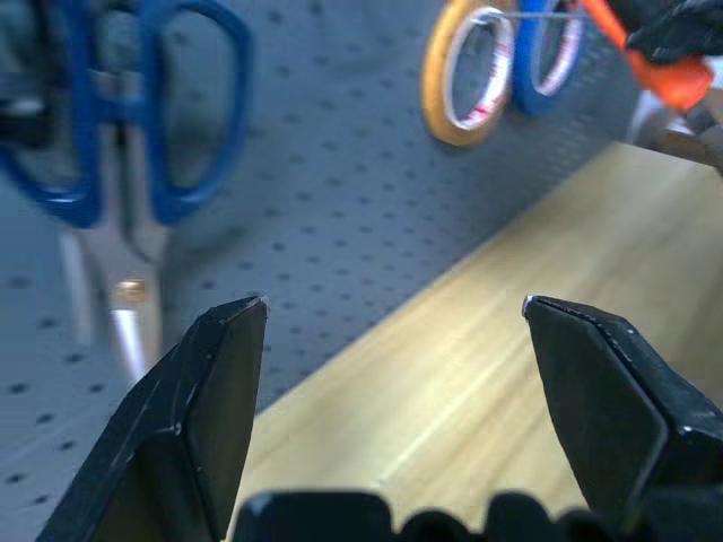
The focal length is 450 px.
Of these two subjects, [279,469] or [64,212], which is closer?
[64,212]

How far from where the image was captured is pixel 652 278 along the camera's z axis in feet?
1.312

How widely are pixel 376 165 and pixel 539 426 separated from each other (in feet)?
0.683

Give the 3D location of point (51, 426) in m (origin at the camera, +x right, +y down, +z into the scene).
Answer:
(-0.157, 0.078, 0.223)

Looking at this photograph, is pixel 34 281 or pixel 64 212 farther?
pixel 34 281

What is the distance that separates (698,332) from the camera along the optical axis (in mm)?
347

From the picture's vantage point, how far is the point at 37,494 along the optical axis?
234 millimetres

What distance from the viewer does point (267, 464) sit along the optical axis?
29.1 cm

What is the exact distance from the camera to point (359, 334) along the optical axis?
1.244ft

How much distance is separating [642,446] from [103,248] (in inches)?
6.81

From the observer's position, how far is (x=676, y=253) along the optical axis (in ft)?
1.393

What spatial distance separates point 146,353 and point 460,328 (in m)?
0.241

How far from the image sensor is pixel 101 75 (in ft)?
0.434

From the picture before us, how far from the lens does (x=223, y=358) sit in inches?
3.00

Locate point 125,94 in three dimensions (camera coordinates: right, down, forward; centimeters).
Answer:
(-7.3, -5.6, 13.8)

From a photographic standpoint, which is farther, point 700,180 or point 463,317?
point 700,180

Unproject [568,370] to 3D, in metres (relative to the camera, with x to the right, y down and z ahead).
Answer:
(0.041, 0.019, 0.087)

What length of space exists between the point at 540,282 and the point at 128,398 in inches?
15.36

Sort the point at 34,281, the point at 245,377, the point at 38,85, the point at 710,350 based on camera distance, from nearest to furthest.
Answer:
the point at 245,377 → the point at 38,85 → the point at 34,281 → the point at 710,350

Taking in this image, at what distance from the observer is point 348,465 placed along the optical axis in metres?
0.284

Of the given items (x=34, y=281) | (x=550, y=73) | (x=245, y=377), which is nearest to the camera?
(x=245, y=377)

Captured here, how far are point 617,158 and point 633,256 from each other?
0.692ft

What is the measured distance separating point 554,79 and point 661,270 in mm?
205
